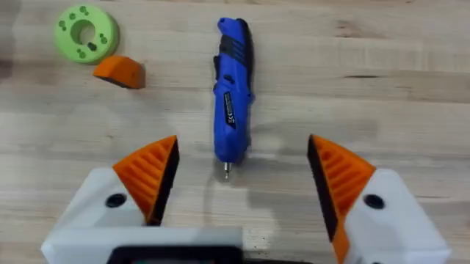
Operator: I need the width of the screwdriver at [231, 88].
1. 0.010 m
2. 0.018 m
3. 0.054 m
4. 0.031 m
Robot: 3.
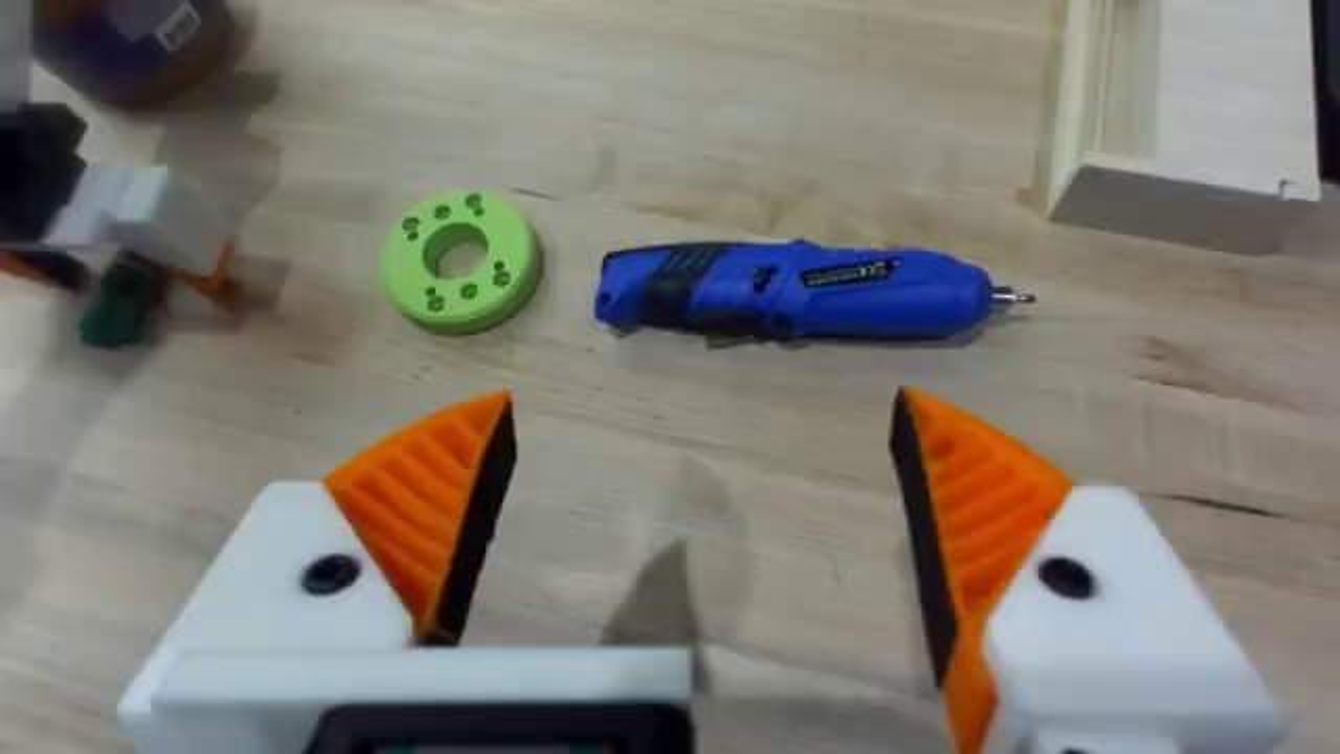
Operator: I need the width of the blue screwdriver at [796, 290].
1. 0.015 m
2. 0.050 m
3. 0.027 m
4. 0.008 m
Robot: 2.
